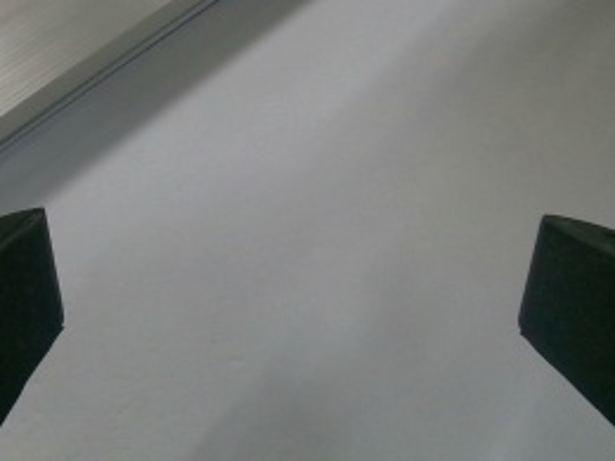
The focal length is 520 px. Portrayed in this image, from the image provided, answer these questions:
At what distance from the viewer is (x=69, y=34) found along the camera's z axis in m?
0.237

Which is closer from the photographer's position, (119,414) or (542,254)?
(542,254)

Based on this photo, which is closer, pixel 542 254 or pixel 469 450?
pixel 542 254

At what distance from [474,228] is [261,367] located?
3.38 inches

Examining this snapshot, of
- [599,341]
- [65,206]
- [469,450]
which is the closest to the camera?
[599,341]

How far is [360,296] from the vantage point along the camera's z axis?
0.165m

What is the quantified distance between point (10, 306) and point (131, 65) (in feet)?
0.634

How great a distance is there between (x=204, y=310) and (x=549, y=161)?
0.135 meters

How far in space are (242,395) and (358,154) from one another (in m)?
0.102

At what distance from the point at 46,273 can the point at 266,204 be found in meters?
0.107

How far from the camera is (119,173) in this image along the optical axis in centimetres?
20.1

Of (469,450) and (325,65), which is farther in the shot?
(325,65)

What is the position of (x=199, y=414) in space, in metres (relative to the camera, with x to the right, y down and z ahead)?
(-0.031, 0.053, 0.143)

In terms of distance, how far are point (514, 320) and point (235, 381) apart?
3.34 inches

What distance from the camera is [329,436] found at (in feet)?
0.457

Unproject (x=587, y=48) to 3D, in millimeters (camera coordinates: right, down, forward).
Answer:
(118, -77, 233)

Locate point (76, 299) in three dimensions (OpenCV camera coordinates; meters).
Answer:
(-0.079, 0.023, 0.167)

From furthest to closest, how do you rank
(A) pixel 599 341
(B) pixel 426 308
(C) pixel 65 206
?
(C) pixel 65 206 > (B) pixel 426 308 > (A) pixel 599 341

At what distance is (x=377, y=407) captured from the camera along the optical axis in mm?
144

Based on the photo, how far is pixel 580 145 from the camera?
200 mm

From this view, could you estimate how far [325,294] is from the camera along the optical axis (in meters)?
0.166

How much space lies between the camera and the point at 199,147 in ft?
0.680

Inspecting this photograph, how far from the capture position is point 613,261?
2.94 inches
